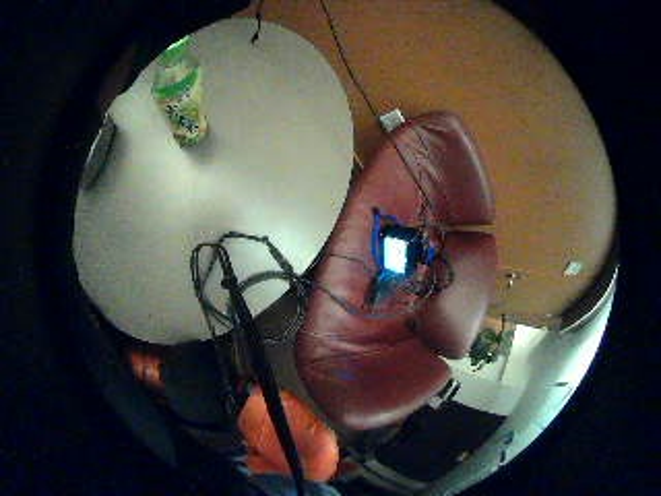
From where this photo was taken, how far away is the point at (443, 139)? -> about 387 mm
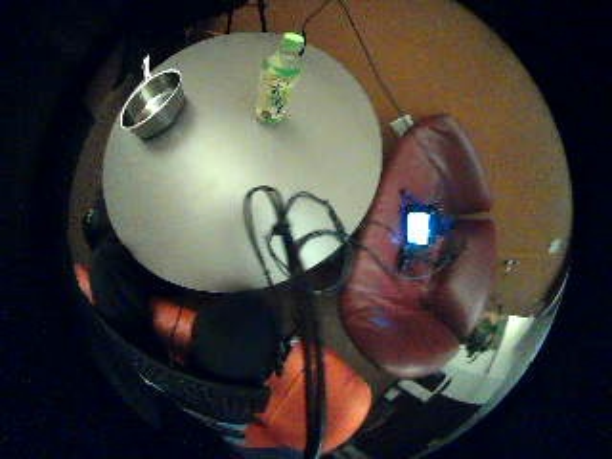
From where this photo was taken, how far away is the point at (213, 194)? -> about 256 mm
